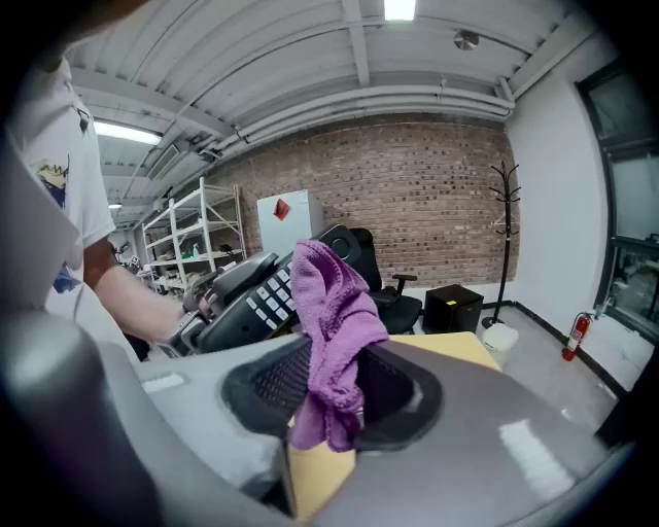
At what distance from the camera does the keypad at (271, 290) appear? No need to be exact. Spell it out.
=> thirteen centimetres
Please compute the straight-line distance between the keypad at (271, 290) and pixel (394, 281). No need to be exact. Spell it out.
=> one hundred ninety-three centimetres
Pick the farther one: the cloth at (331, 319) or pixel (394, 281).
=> pixel (394, 281)
